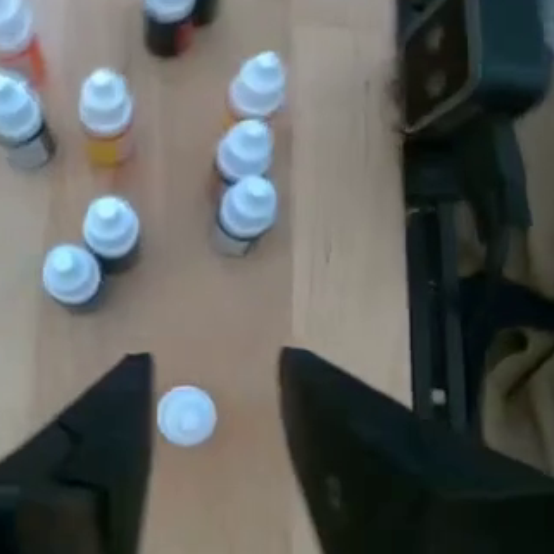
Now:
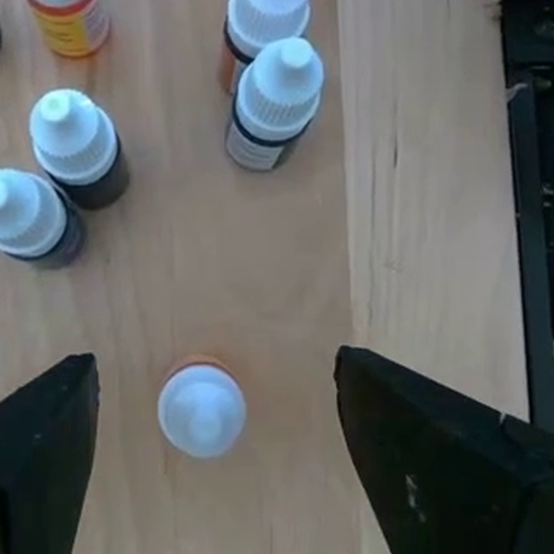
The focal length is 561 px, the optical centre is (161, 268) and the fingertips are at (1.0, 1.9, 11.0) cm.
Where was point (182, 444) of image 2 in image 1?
[172, 435]
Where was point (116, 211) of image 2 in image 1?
[129, 277]
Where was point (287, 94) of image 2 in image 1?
[253, 211]
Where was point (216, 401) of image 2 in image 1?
[196, 406]
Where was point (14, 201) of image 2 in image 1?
[76, 266]
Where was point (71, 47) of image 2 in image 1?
[105, 160]
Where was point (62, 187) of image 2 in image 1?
[98, 258]
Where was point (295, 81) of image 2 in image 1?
[259, 204]
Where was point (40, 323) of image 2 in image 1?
[69, 355]
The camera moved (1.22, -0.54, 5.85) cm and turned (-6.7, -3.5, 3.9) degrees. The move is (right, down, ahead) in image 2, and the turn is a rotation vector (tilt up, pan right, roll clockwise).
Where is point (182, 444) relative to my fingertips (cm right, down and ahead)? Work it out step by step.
Same point in image 1: (172, 435)
Lens distortion: small
Without the rotation = (172, 435) rotated by (6.7, 3.5, -3.9) degrees = (215, 364)
Shift in y = 364 - 444 = -80 px
Pixels from centre = 364 - 268 = 96 px
Depth = (focal length × move down - pixels from centre × move ahead) / shift = (561 × (-0.54) - 96 × 5.85) / (-80) = (-302.94 - 561.6) / (-80) = -864.54 / (-80) = 10.8 cm
Right of the camera = (x - centre x) × depth / focal length = (182 - 161) × 10.8 / 561 = 0.4 cm
Down from the camera = (y - centre y) × depth / focal length = (444 - 268) × 10.8 / 561 = 3.4 cm
From the fingertips = (right, down, depth) - fingertips = (0.4, 3.4, 10.8) - (1.0, 1.9, 11.0) = (-0.6, 1.5, -0.2) cm
If I closed now, would that point be between the fingertips? maybe
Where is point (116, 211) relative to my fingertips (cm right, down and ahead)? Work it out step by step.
Same point in image 1: (129, 277)
Lens distortion: small
Without the rotation = (129, 277) rotated by (6.7, 3.5, -3.9) degrees = (162, 212)
Shift in x = 162 - 116 = 46 px
Pixels from centre = 162 - 161 = 1 px
Depth = (focal length × move right - pixels from centre × move ahead) / shift = (561 × 1.22 - 1 × 5.85) / 46 = (684.42 - 5.85) / 46 = 678.57 / 46 = 14.8 cm
Right of the camera = (x - centre x) × depth / focal length = (116 - 161) × 14.8 / 561 = -1.2 cm
Down from the camera = (y - centre y) × depth / focal length = (211 - 268) × 14.8 / 561 = -1.5 cm
From the fingertips = (right, down, depth) - fingertips = (-1.2, -1.5, 14.8) - (1.0, 1.9, 11.0) = (-2.2, -3.4, 3.8) cm
If I closed now, would that point be between the fingertips? no
